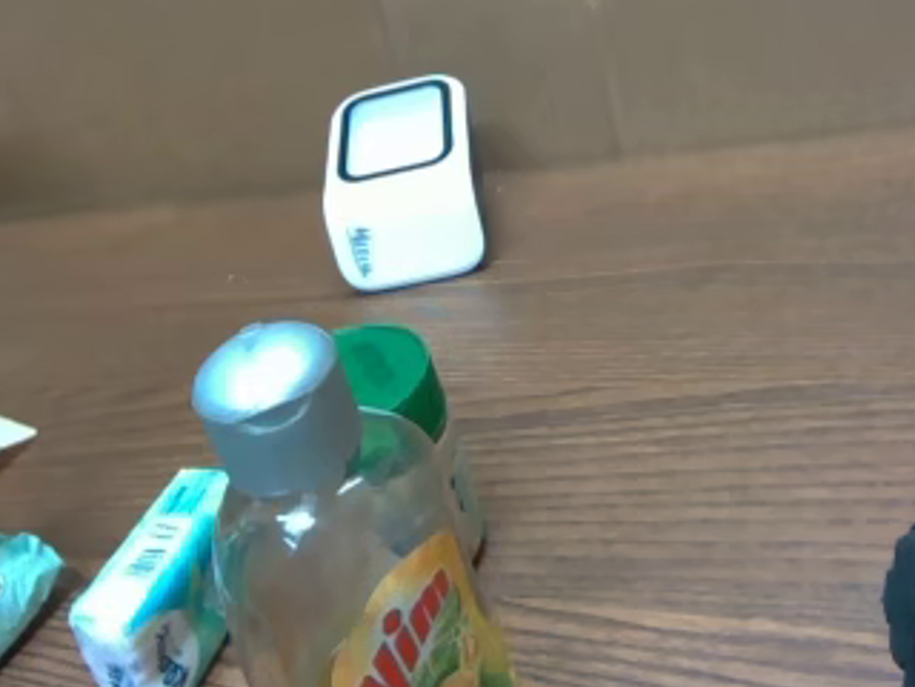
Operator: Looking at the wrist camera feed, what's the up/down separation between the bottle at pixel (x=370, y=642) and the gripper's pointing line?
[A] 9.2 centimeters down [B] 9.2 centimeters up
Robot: [A]
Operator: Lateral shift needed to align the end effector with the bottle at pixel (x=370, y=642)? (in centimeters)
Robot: 1.7 centimeters left
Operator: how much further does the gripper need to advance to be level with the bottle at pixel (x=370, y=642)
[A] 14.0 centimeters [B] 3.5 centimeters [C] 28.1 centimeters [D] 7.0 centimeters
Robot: [D]
